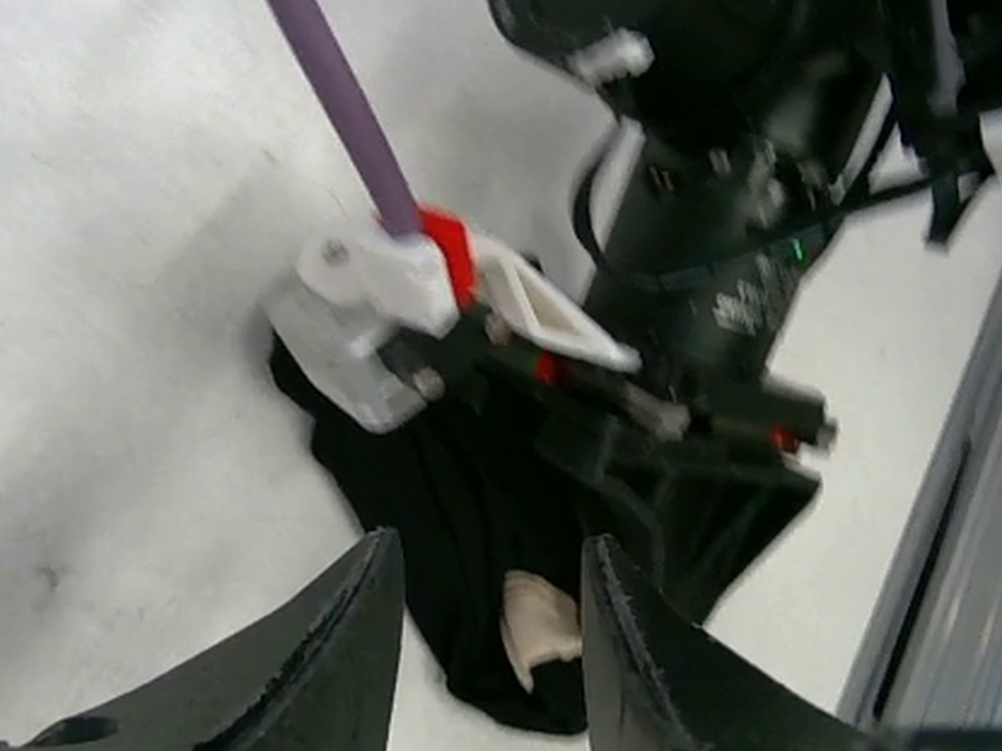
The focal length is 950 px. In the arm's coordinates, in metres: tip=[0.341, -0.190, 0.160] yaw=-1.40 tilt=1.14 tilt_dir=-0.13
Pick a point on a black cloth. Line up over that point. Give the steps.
Black cloth: pixel (476, 510)
Spot straight below the gripper: (236, 568)
Error right in the picture ≈ 0.069 m
Error up in the picture ≈ 0.020 m
Picture right, in the arm's axes = (cos(yaw), sin(yaw)) = (cos(-1.40), sin(-1.40)) = (0.170, -0.985)
Picture up, in the arm's axes = (-sin(yaw), cos(yaw)) = (0.985, 0.170)
Move = error right * picture right + error up * picture up = 0.069 * (0.170, -0.985) + 0.020 * (0.985, 0.170) = (0.031, -0.065) m
Goal = tip + move = (0.341, -0.190) + (0.031, -0.065) = (0.372, -0.255) m
Distance to move = sqrt(0.031^2 + (-0.065)^2) = 0.072 m
Lined up before moving (within 0.02 m)? 0.072 >= 0.02, so no
